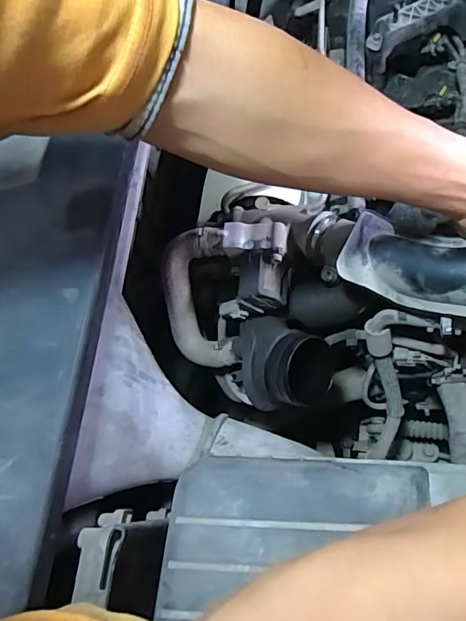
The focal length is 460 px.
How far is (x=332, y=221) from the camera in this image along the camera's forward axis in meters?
0.417

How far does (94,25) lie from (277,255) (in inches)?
9.69

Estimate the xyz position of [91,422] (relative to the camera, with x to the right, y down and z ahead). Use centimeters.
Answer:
(-9.8, 8.2, 36.0)

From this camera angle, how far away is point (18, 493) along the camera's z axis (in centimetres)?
29.5

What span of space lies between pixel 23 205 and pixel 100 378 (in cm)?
14.3

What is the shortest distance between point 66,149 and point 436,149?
0.934ft

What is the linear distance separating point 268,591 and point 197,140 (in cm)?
21.7

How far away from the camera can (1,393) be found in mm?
323

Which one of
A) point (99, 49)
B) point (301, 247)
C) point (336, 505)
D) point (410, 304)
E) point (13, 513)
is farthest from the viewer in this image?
point (301, 247)

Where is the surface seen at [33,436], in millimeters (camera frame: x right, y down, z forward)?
(-117, 77, 307)

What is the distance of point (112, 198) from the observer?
37.1cm

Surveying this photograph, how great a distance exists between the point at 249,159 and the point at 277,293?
178 mm

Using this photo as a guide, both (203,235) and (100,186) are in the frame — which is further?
(203,235)

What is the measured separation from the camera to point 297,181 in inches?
11.11

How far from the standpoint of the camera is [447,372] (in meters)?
0.432

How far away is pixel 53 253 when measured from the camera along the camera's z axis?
0.358 m

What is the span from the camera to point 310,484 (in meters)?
0.241

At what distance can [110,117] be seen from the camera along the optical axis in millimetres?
231

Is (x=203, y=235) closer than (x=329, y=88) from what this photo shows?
No

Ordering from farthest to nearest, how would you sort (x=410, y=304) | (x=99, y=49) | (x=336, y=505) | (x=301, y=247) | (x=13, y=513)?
(x=301, y=247) > (x=410, y=304) > (x=13, y=513) > (x=336, y=505) > (x=99, y=49)

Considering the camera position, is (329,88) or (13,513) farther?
(13,513)

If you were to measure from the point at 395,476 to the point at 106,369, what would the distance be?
0.769 ft

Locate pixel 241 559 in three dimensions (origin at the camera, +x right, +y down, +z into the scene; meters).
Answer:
(0.007, 0.122, 0.228)
